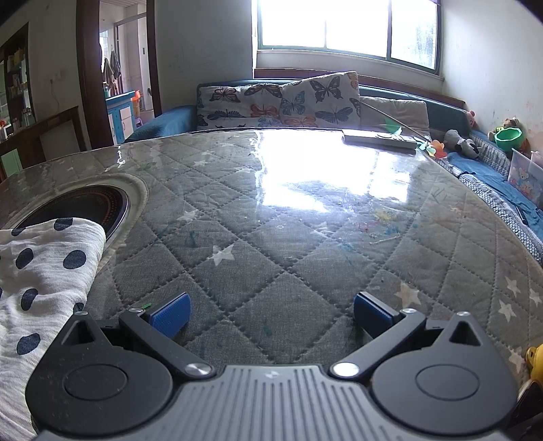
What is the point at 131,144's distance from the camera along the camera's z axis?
1.558 ft

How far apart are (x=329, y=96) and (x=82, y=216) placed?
1.67 m

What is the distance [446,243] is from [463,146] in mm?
1899

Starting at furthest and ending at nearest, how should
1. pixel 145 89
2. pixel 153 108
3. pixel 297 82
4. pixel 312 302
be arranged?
pixel 145 89
pixel 153 108
pixel 297 82
pixel 312 302

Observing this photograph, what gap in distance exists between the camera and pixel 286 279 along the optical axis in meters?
0.17

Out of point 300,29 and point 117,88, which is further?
point 117,88

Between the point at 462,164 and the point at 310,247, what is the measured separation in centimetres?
171.3

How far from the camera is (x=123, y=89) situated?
2953mm

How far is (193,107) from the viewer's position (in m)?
1.55

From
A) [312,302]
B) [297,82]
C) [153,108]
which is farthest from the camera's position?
[153,108]

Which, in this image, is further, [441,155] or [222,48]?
[222,48]

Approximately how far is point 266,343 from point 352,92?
5.910 feet

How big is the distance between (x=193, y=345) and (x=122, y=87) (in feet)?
13.96

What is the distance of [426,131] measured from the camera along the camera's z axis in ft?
4.90

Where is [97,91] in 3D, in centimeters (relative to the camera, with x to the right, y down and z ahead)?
(-165.4, -137.2, 166.9)

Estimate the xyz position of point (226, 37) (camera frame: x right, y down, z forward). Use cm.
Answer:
(-34.1, -149.6, 143.7)

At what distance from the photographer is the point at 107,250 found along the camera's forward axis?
0.653 feet

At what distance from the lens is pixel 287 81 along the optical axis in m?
1.59

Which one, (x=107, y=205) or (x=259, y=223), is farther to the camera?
(x=107, y=205)

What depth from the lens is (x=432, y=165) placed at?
373mm

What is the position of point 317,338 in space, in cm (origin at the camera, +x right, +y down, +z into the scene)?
(2.6, 5.9, 13.6)

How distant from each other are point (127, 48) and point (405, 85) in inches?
158.02

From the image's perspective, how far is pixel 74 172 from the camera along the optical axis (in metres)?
0.38
